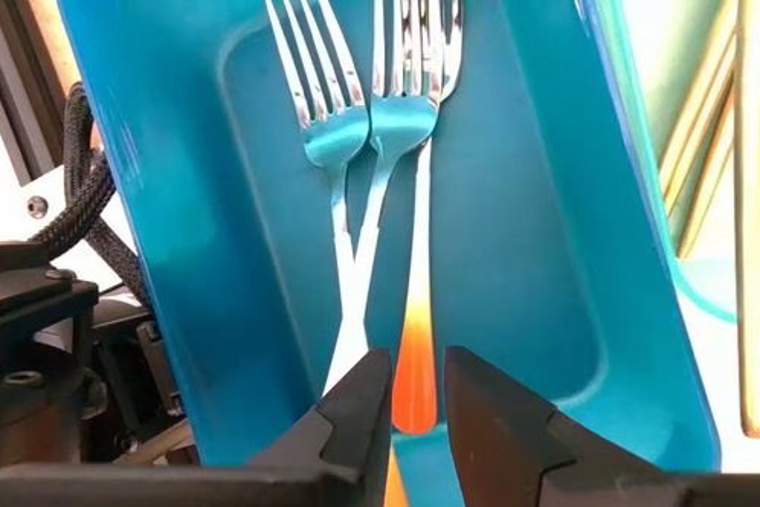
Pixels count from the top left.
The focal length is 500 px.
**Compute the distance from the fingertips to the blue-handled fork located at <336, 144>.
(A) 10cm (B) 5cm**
(A) 10cm

